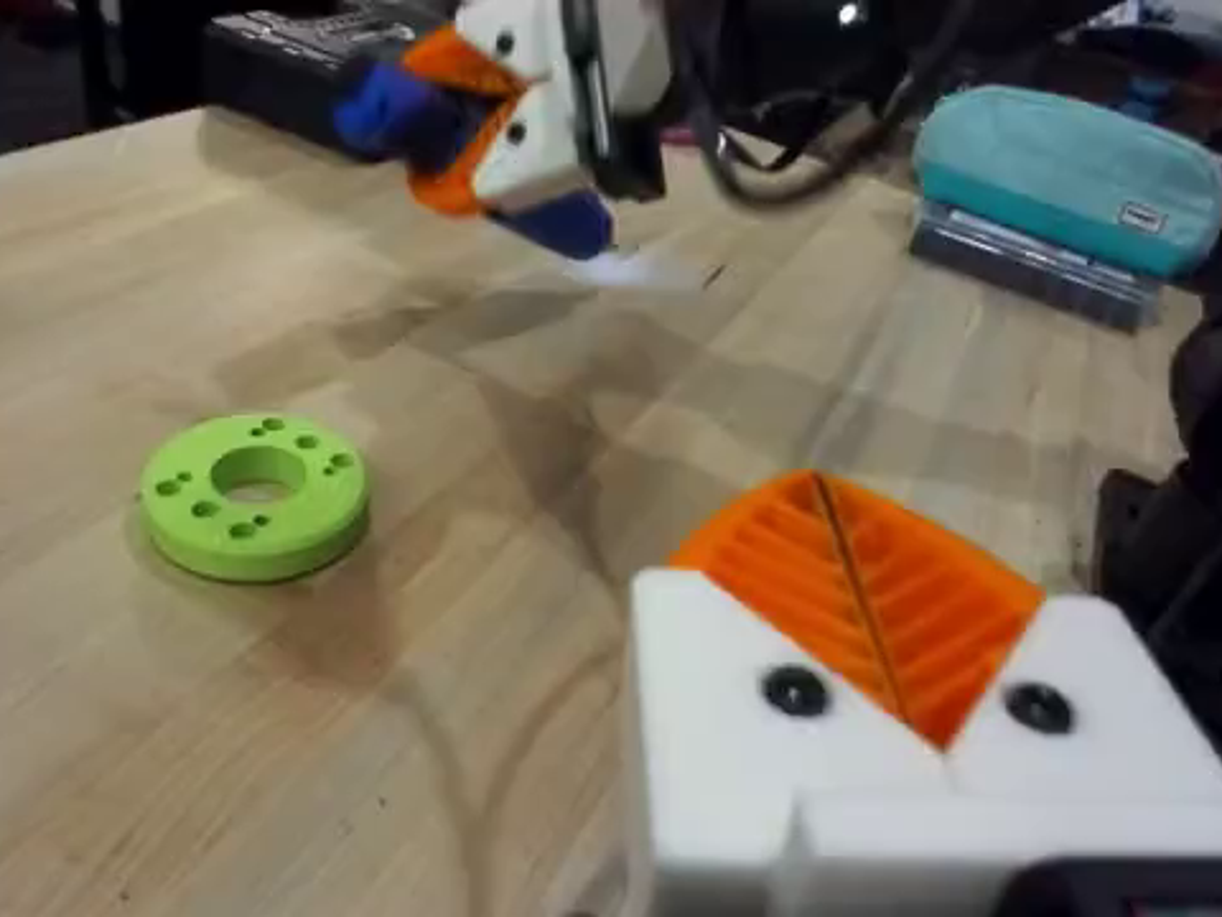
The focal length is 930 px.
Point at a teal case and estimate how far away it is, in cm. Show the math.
Position in the image: (1047, 164)
Edges: (1049, 239), (1096, 107)
Size in pixels = sqrt((1096 - 1049)^2 + (239 - 107)^2) = 140 px
Real size: about 11.6 cm
Depth = focal length * real size / size in pixels = 930 * 11.6 / 140 = 77.1 cm
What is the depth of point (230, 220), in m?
0.594
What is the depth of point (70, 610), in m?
0.337
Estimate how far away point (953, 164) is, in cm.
76.7
